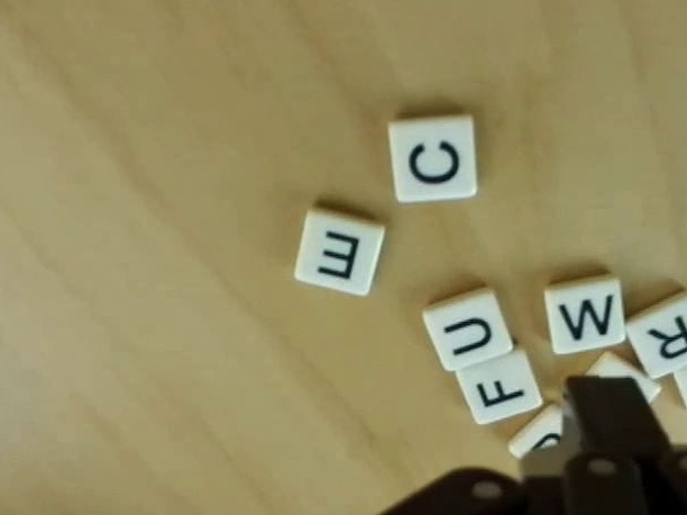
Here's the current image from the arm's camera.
Operator: Before the grasp: does the tile at column 430, row 141 fit within a 0.041 m grip aperture? Format: JSON
Robot: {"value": true}
Operator: The tile at column 430, row 141 — depth (m)? A rough figure will do. Format: JSON
Robot: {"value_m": 0.18}
